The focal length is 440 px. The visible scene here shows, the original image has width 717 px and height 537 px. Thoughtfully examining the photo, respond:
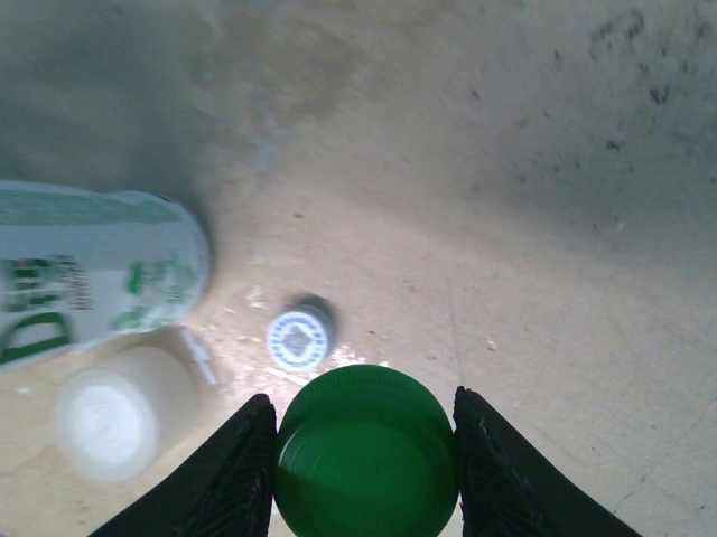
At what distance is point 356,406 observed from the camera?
0.283ft

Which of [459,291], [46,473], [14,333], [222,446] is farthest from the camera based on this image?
[46,473]

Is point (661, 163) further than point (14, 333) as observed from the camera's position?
Yes

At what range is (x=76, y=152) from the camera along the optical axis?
0.743 feet

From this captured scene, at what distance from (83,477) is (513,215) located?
26.7 centimetres

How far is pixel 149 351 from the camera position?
0.225m

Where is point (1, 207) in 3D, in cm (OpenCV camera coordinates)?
(-10.2, -1.7, 12.4)

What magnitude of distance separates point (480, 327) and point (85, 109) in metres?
0.225

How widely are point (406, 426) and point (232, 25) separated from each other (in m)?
0.202

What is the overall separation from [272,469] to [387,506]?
2.4 cm

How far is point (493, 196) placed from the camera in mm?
193

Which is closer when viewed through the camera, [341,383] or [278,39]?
[341,383]

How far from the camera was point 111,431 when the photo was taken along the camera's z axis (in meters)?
0.207

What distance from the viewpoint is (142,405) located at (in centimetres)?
20.7

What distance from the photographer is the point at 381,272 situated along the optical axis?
205 millimetres

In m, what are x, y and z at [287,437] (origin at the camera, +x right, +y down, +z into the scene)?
(-0.014, 0.035, 0.088)

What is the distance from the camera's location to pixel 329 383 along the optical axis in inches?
3.60
